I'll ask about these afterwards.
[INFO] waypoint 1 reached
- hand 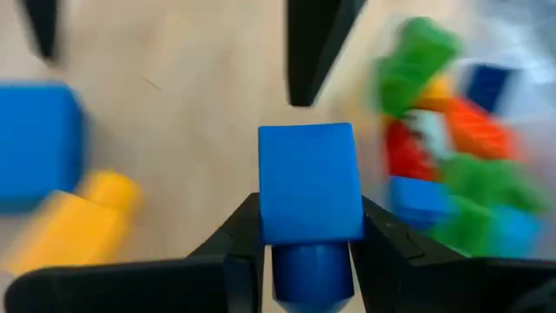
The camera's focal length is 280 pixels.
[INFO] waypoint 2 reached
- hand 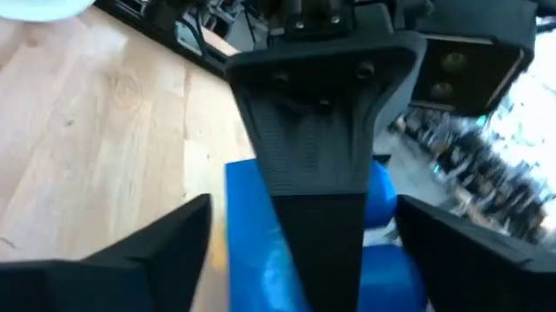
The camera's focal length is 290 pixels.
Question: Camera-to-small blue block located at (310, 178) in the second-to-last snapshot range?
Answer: about 8.5 cm

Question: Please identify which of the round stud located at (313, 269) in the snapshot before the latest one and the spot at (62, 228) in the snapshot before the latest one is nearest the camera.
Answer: the round stud located at (313, 269) in the snapshot before the latest one

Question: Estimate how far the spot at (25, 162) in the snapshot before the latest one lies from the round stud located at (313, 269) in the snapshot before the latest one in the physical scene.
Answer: about 14.4 cm

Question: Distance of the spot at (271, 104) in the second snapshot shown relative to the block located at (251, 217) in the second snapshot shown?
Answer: about 4.0 cm

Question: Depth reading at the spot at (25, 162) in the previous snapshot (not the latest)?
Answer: about 13.2 cm

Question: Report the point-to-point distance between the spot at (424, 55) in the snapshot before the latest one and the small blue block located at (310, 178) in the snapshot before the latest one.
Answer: about 14.3 cm

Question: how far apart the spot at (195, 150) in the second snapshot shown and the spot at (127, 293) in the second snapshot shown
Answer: about 33.0 cm

